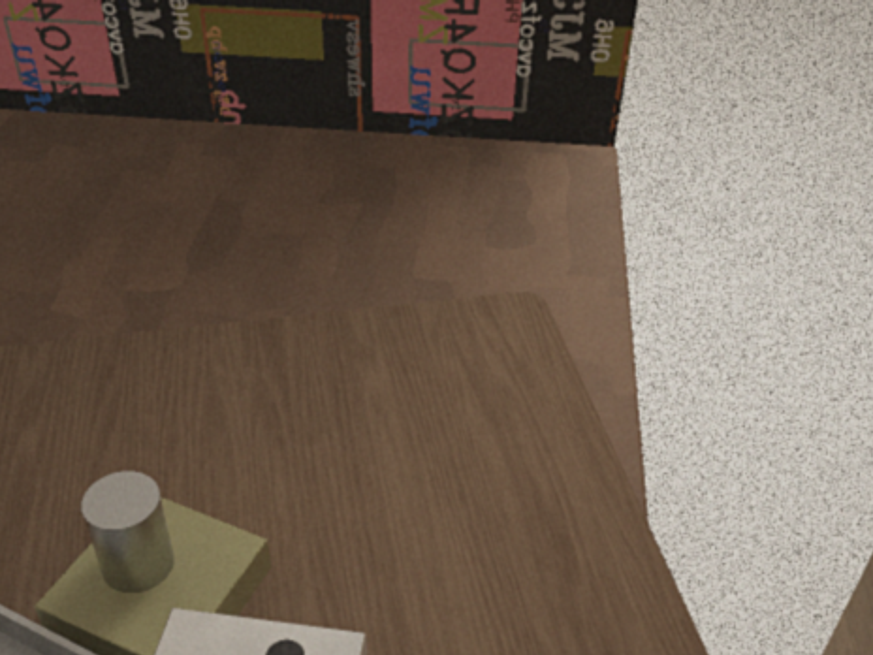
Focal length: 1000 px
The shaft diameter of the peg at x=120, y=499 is 2.9 cm.
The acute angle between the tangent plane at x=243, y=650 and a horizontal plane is 0°.
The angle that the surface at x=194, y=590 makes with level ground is 0°.
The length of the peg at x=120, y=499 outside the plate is 3.9 cm.
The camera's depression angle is 39°.
